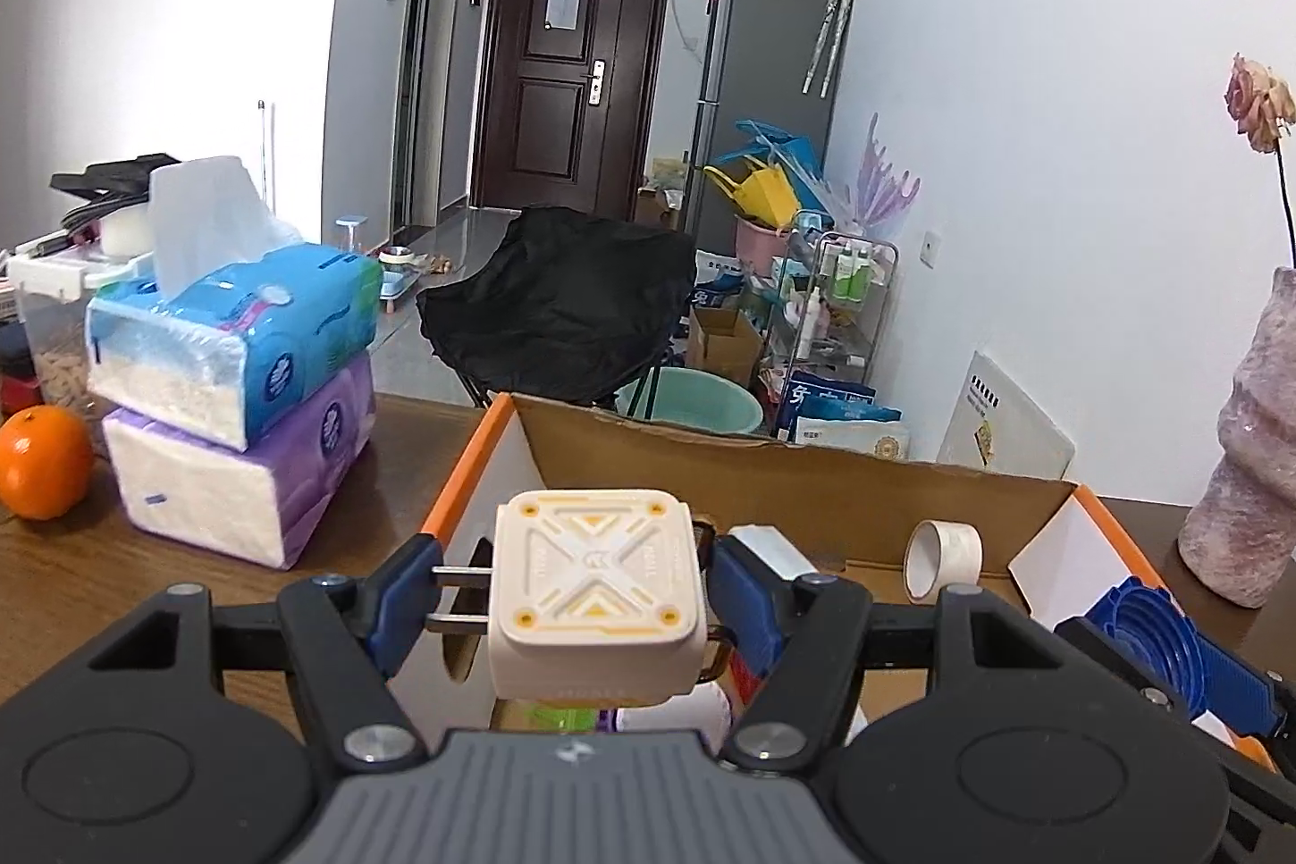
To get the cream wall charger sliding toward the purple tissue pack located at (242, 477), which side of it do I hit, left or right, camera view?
right

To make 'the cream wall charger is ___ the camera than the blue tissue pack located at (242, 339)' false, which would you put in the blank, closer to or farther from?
farther from

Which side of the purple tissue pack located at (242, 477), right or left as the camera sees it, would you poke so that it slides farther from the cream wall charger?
right

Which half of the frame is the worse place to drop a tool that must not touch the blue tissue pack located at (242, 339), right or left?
left

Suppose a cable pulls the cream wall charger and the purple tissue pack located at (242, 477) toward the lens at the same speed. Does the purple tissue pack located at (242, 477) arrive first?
no

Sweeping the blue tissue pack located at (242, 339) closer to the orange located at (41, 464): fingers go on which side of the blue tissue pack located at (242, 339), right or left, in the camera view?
right

